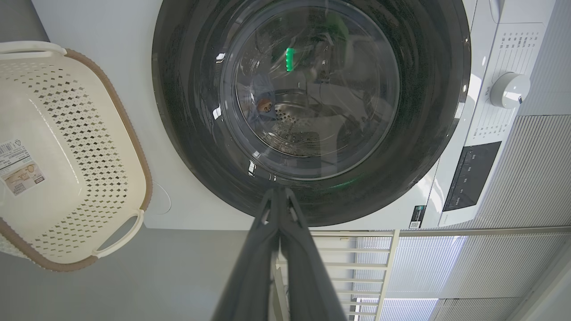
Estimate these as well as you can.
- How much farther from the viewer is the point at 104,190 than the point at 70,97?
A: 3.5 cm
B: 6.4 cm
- B
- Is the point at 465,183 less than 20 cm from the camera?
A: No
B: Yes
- A
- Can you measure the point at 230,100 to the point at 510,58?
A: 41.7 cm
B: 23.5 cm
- A
